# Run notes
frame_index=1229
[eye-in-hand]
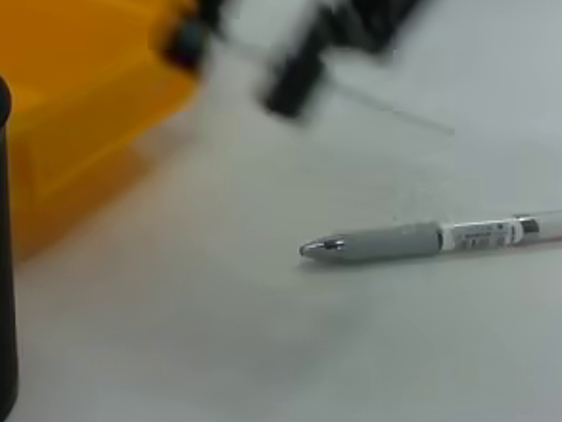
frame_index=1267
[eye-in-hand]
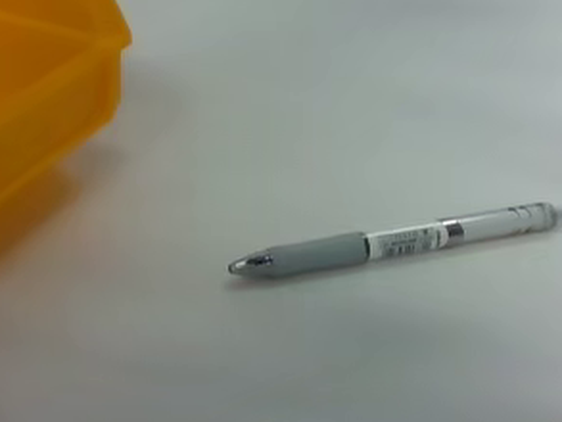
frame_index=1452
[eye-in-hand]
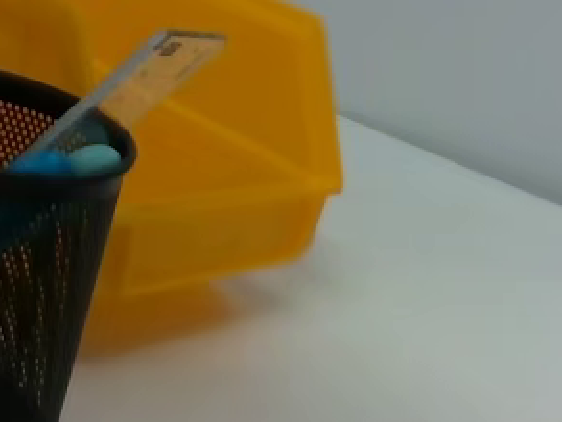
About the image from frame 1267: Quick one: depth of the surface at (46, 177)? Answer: 508 mm
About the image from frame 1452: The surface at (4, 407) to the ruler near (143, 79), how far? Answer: 96 mm
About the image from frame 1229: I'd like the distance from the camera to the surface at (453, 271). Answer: 458 mm
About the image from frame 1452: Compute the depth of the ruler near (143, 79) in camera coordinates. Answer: 279 mm
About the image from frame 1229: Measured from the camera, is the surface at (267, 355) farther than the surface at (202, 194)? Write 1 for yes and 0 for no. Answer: 0
